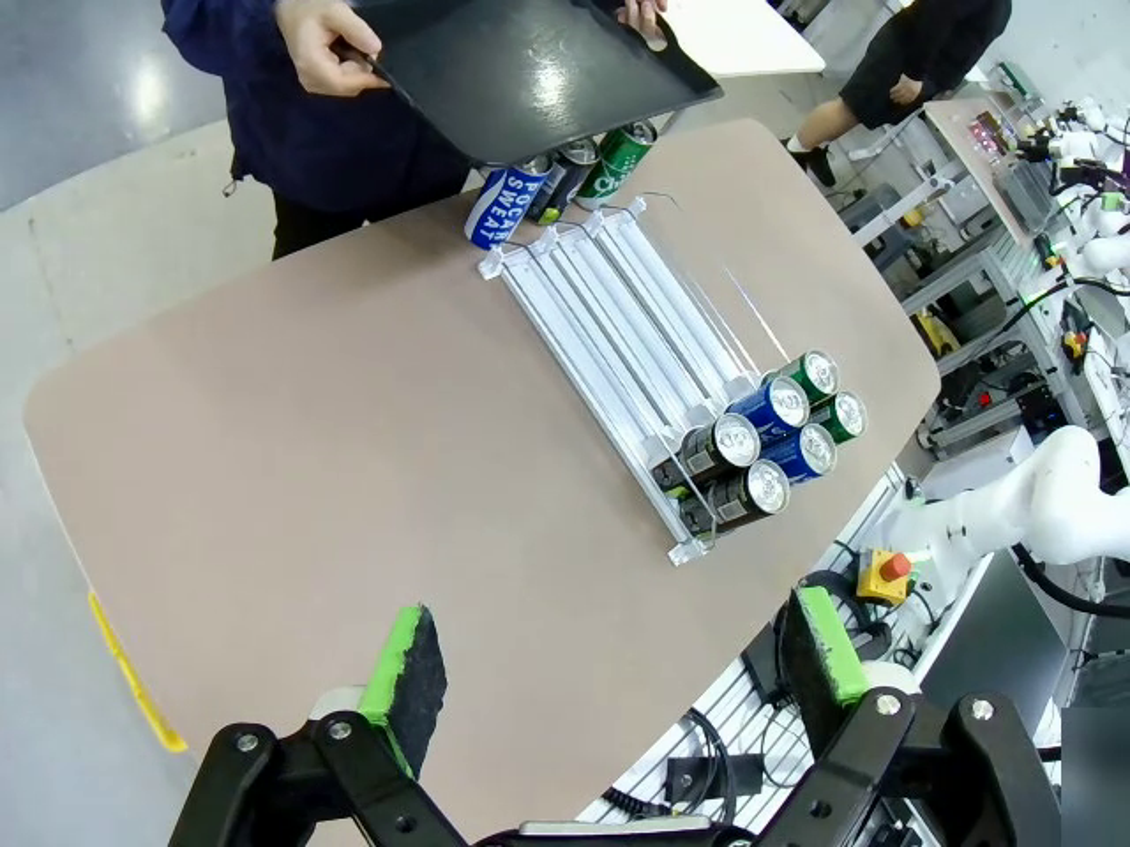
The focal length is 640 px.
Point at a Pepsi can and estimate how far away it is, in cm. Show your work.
Pixel: (512, 186)
Endpoints: (484, 184), (525, 209)
Size in pixels = sqrt((525 - 484)^2 + (209 - 184)^2) = 48 px
Real size ≈ 4.8 cm
Depth = focal length * real size / size in pixels = 640 * 4.8 / 48 = 64.0 cm
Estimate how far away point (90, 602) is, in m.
1.06
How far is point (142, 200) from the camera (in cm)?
137.7
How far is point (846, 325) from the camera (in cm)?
92.3
